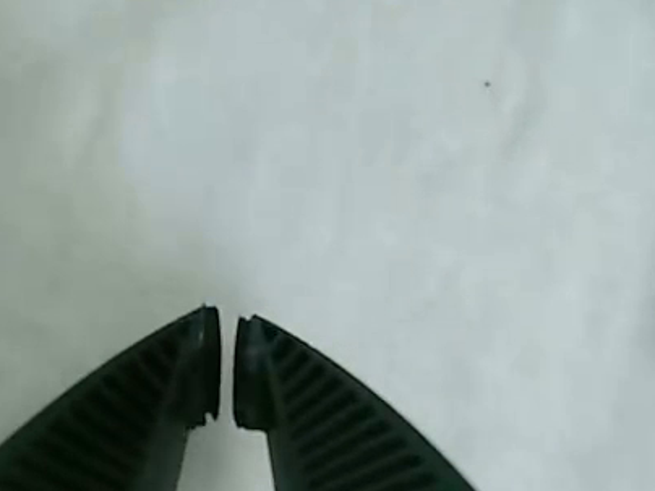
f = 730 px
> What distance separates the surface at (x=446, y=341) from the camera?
5.6in
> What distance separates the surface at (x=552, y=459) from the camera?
5.6in
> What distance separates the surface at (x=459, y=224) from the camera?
5.7in
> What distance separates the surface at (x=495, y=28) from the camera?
5.8in
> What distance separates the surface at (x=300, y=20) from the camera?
5.7in
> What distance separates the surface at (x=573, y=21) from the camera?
5.8in
